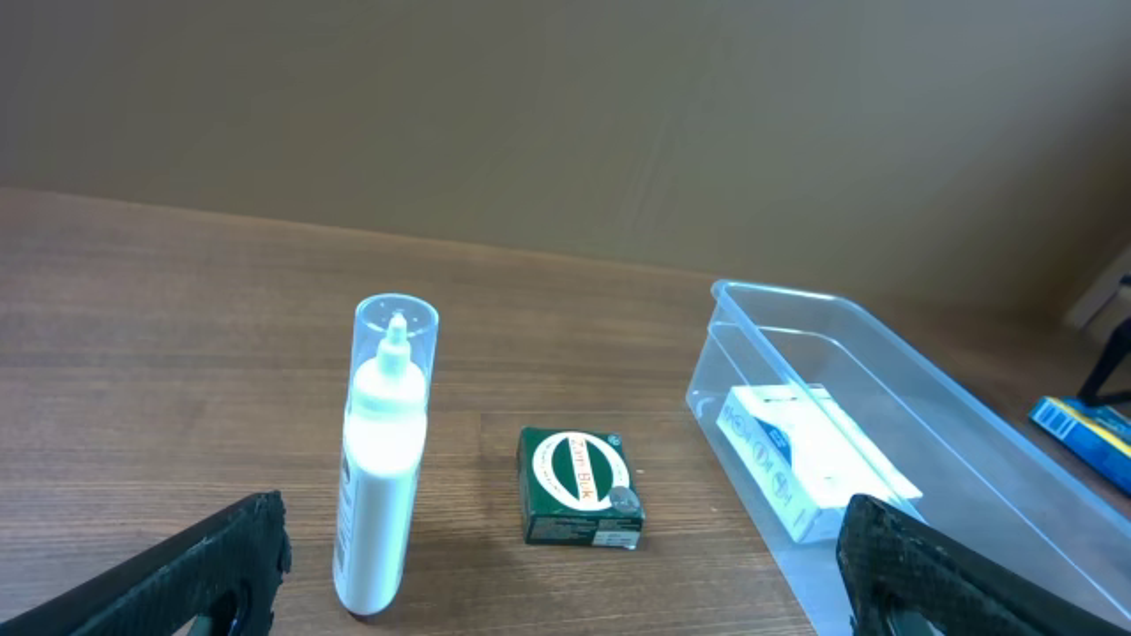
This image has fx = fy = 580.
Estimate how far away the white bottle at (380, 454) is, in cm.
20.6
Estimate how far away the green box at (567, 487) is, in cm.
31.8
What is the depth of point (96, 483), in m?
0.273
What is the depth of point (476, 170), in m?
0.569
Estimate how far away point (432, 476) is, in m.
0.327
